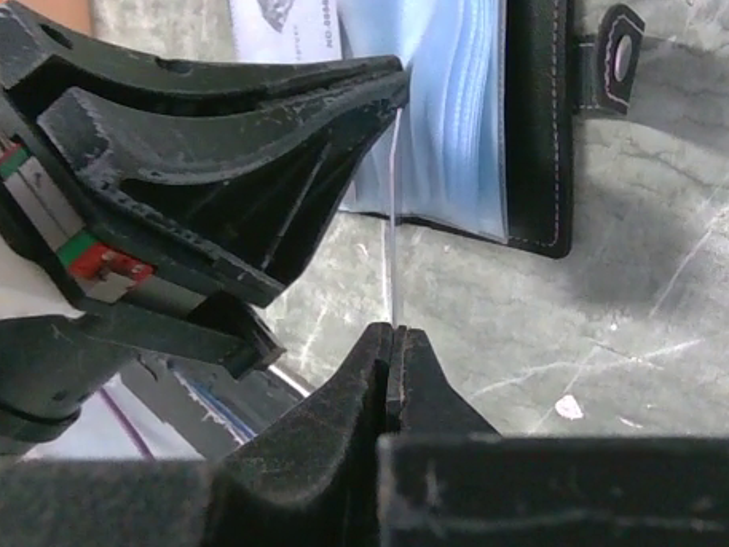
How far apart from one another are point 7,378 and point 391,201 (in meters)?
0.136

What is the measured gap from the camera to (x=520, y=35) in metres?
0.189

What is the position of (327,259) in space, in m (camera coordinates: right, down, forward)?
(-0.015, -0.006, 0.303)

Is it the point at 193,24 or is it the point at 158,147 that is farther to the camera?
the point at 193,24

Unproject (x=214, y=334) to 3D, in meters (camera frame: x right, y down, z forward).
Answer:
(-0.038, 0.016, 0.184)

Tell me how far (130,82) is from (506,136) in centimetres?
10.5

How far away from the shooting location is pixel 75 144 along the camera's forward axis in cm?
13.6

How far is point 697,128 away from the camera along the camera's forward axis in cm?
16.6

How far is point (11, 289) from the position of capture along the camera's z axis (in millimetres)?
127

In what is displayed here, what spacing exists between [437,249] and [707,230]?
10.0 cm

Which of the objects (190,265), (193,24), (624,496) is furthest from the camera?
(193,24)

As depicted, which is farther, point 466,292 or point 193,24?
point 193,24

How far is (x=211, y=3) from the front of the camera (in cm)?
30.7

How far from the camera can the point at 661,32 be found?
6.50 inches

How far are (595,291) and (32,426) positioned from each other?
0.156 meters

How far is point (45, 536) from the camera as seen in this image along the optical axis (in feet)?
0.110

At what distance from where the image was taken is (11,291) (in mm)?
127

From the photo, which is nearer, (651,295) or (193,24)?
(651,295)

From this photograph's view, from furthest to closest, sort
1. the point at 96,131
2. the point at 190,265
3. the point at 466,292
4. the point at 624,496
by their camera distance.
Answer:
the point at 466,292 → the point at 190,265 → the point at 96,131 → the point at 624,496

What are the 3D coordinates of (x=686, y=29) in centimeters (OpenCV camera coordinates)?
(7.9, -6.0, 16.0)

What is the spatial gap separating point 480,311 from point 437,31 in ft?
0.316

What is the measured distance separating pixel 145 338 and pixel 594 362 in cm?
13.3

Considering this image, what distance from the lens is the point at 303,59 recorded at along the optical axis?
0.831 ft
